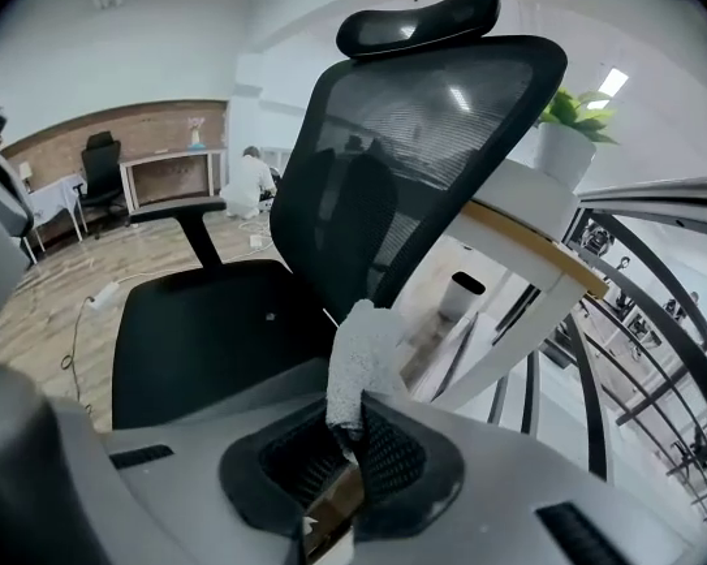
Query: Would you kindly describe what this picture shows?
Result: A wide-angle view from a gripper shows its black jaws holding a light grey, cloth-like item in front of a black mesh office chair, with a person in white in the background.
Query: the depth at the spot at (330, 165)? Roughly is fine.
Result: That's 34 centimetres.
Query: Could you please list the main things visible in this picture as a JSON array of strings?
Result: ["black mesh office chair with headrest and armrest", "gripper with black jaws", "light grey textured cloth-like item", "green plant in a white pot", "black railing", "tables", "second black office chair", "person in white clothing", "white bin-like container", "cable and power strip"]
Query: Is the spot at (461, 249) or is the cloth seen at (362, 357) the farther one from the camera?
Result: The spot at (461, 249).
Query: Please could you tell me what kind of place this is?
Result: It is an indoor, office-like room with white walls and a wood-look floor.
